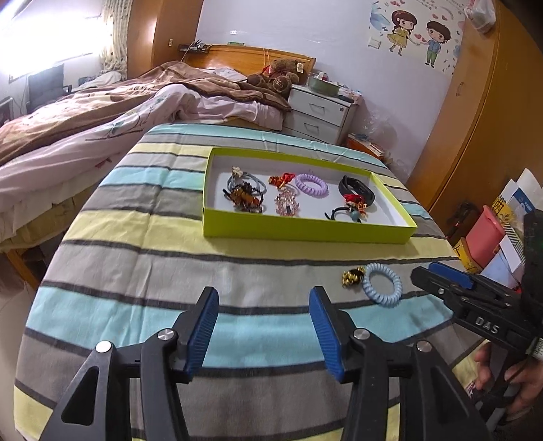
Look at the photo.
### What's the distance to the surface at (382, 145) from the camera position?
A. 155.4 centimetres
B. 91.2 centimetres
A

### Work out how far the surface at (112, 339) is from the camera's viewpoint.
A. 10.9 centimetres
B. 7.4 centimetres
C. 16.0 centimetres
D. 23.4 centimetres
A

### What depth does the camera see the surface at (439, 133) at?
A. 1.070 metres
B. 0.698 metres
A

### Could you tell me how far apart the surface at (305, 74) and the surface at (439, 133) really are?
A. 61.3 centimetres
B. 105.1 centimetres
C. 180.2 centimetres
B

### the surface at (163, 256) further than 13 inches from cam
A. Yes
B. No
B

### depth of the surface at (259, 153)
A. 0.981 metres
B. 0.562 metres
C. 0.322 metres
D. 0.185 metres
C

